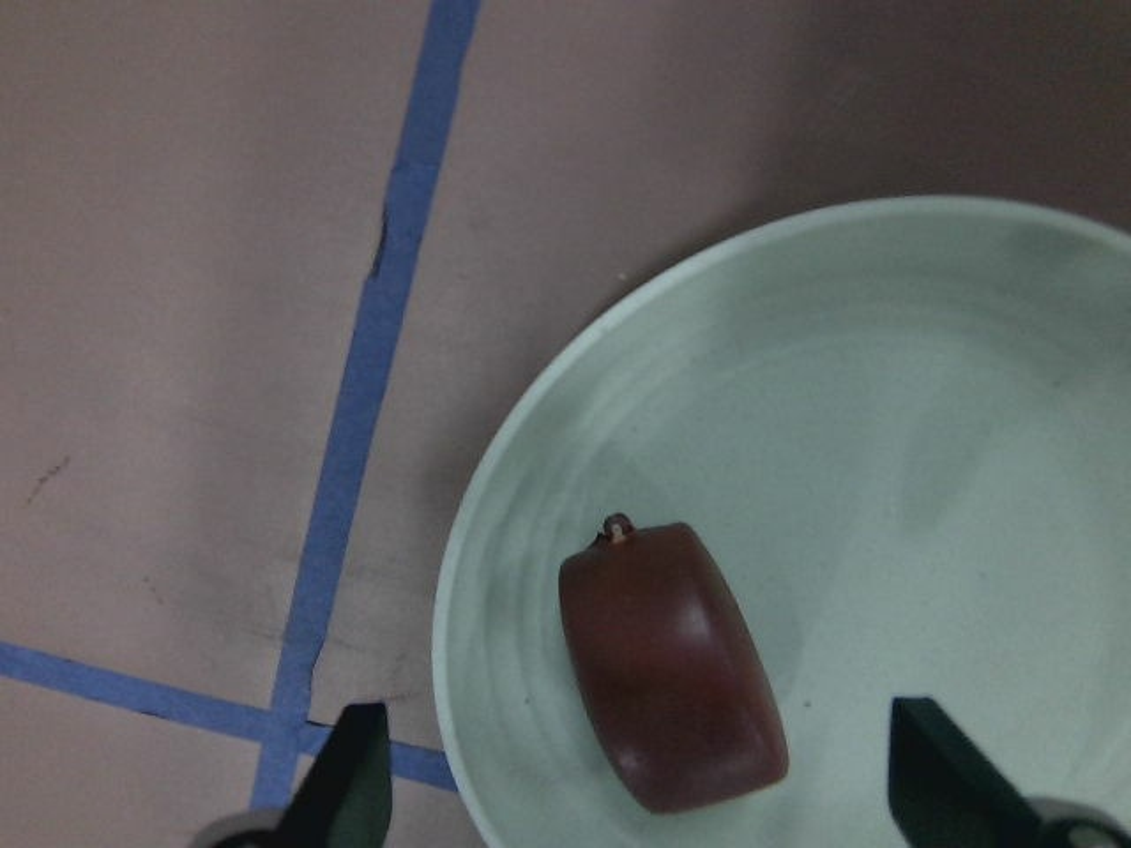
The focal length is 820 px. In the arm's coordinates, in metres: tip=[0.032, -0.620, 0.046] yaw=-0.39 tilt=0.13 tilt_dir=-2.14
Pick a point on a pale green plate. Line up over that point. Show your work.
Pale green plate: pixel (873, 396)
Where the gripper would land: (632, 705)
Error right in the picture ≈ 0.056 m
Error up in the picture ≈ 0.056 m
Picture right, in the arm's axes = (cos(yaw), sin(yaw)) = (cos(-0.39), sin(-0.39)) = (0.925, -0.380)
Picture up, in the arm's axes = (-sin(yaw), cos(yaw)) = (0.380, 0.925)
Move = error right × picture right + error up × picture up = 0.056 × (0.925, -0.380) + 0.056 × (0.380, 0.925) = (0.073, 0.031) m
New position = tip + move = (0.032, -0.620) + (0.073, 0.031) = (0.105, -0.589) m
Distance to move = √(0.073² + 0.031²) = 0.079 m
Lined up before moving (within 0.02 m)? 0.079 ≥ 0.02, so no
